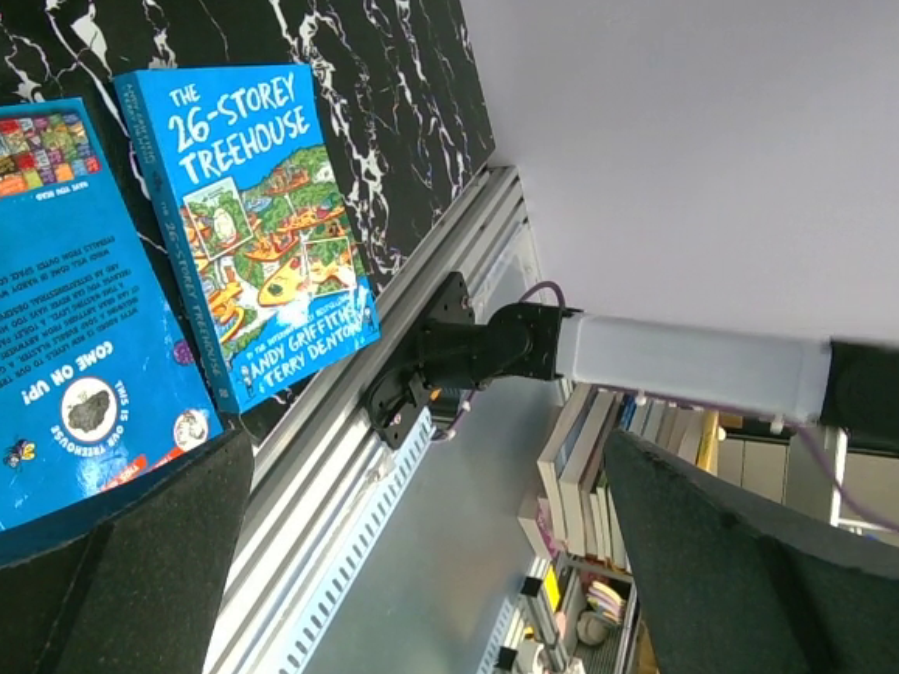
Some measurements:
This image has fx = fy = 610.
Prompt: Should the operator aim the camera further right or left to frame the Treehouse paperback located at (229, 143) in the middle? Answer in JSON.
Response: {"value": "left"}

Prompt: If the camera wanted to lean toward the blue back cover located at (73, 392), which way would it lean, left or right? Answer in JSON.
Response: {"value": "left"}

